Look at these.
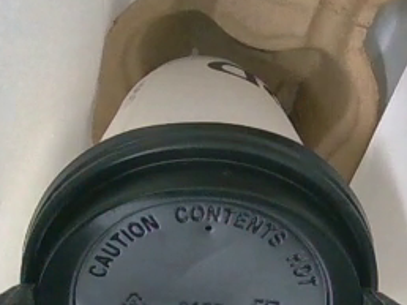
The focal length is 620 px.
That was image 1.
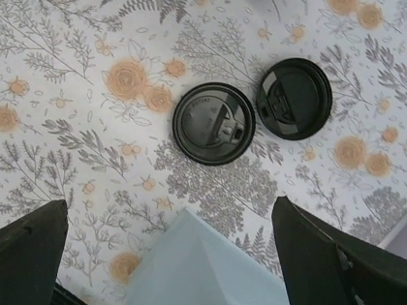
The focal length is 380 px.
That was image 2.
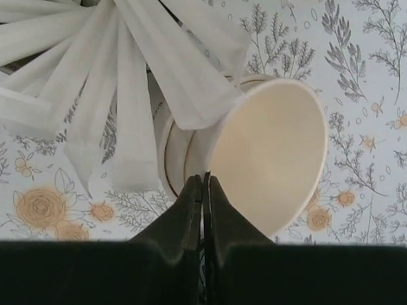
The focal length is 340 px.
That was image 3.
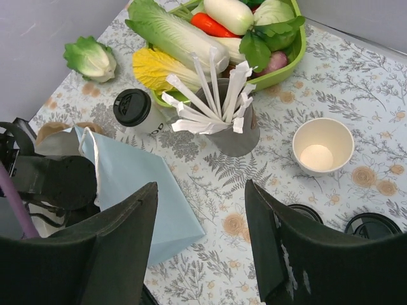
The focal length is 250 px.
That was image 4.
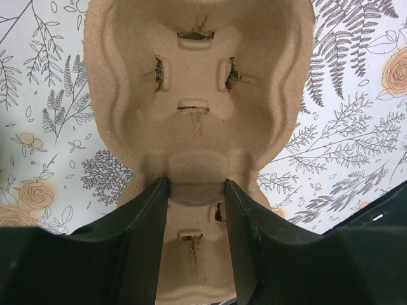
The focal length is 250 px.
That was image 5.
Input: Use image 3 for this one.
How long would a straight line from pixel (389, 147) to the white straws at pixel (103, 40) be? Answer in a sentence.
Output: It comes to 0.33 meters.
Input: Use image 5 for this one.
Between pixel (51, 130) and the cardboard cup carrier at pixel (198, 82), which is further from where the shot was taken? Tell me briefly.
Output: Pixel (51, 130), by depth.
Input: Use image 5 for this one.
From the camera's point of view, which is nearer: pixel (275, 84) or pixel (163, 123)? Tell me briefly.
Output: Pixel (275, 84).
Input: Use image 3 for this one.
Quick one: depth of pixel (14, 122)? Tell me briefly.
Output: Looks like 0.10 meters.
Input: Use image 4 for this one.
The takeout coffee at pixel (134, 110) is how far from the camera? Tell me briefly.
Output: Roughly 0.54 meters.
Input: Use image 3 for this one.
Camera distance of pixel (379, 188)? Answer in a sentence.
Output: That's 0.39 meters.
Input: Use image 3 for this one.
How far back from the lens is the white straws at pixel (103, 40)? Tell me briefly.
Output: Roughly 0.16 meters from the viewpoint.
